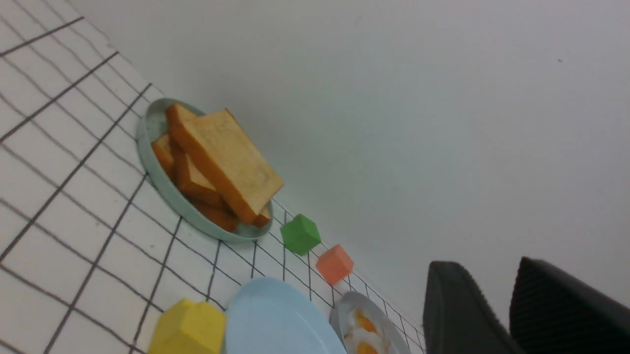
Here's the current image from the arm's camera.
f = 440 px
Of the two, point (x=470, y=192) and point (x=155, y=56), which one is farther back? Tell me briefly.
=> Point (x=470, y=192) sits farther back.
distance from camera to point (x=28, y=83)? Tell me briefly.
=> Somewhere near 398 millimeters.
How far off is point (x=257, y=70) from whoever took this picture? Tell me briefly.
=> I'd estimate 608 millimeters.
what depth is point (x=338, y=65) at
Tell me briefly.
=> Approximately 607 millimeters.
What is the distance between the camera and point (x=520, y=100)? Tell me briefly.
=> Point (x=520, y=100) sits about 636 millimeters away.
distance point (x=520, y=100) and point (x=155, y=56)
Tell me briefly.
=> Somewhere around 509 millimeters.
